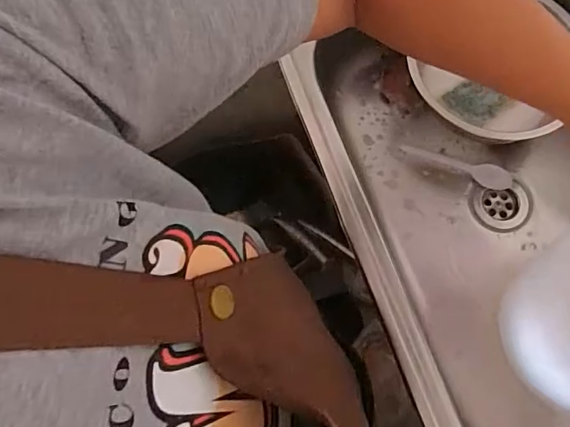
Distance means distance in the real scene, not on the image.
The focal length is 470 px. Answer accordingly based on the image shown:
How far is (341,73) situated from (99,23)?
1.548 ft

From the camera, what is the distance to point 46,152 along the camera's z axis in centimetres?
17.9

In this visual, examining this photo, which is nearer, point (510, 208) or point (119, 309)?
point (119, 309)

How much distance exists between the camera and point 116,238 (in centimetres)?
20.8

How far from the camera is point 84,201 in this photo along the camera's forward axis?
18.9 cm

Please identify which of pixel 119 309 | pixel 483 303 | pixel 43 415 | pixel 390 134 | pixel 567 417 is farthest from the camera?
pixel 390 134

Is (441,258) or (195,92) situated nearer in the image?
(195,92)

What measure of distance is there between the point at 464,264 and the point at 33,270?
468 mm

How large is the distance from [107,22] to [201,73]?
50 mm

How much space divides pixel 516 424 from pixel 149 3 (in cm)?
51.4

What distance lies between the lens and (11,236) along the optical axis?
0.17 meters

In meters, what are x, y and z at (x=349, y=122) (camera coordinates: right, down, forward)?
(0.089, -0.121, 0.615)

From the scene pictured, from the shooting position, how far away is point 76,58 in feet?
0.60

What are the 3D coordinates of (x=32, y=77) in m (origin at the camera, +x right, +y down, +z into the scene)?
(-0.080, -0.046, 0.172)

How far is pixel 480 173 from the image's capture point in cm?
56.2

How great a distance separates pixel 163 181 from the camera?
238mm

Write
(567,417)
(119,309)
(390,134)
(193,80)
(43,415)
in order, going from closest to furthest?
(43,415) < (119,309) < (193,80) < (567,417) < (390,134)

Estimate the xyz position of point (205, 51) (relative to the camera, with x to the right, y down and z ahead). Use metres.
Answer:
(-0.034, -0.074, 0.216)

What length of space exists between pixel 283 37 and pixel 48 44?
0.11 m

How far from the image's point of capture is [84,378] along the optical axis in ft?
0.62

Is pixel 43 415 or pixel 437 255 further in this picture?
pixel 437 255

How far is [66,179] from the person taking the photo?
0.19m

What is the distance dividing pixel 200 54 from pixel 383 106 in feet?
1.42
